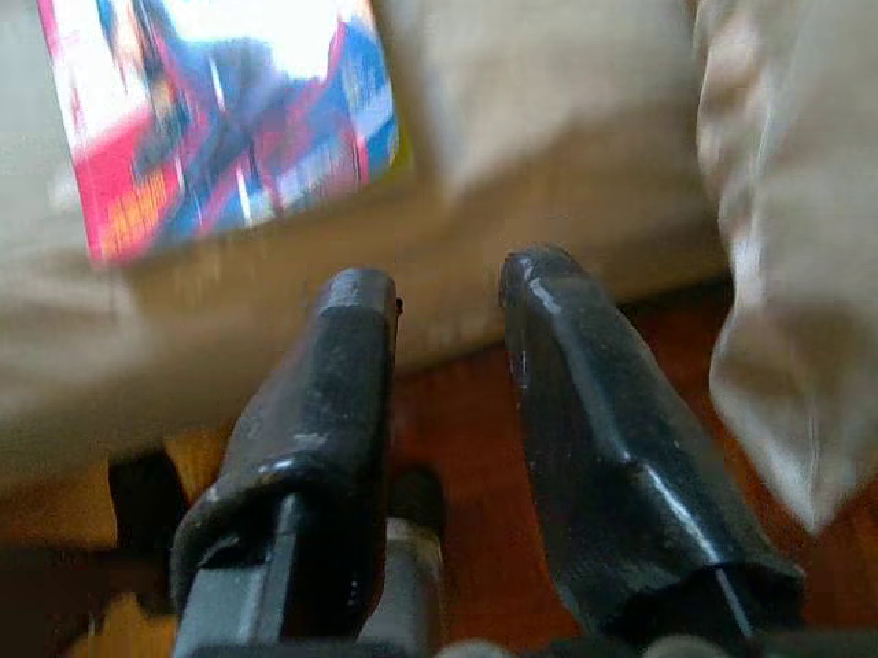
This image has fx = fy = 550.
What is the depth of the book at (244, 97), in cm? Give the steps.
True size ≈ 13.8 cm
Endpoints: (67, 134), (386, 69)
Apparent size = √((386 - 67)² + (134 - 69)²) = 326 px
Depth = focal length × true size / apparent size = 550 × 13.8 / 326 = 23.3 cm
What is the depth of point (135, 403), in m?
0.28
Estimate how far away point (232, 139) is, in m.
0.23
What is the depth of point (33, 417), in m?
0.27
